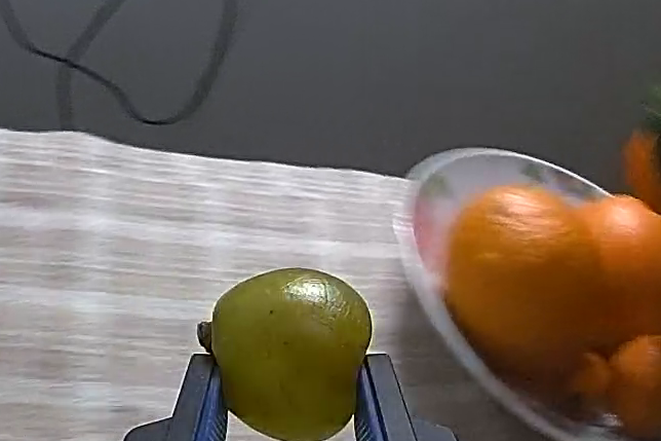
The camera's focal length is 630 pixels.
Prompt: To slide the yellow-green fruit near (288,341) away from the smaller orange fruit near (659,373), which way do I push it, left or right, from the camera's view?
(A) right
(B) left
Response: (B)

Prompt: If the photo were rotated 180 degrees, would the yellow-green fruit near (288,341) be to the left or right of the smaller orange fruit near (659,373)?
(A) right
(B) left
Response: (A)

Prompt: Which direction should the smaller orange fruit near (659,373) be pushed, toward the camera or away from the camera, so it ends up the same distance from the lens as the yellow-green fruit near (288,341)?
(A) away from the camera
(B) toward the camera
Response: (B)

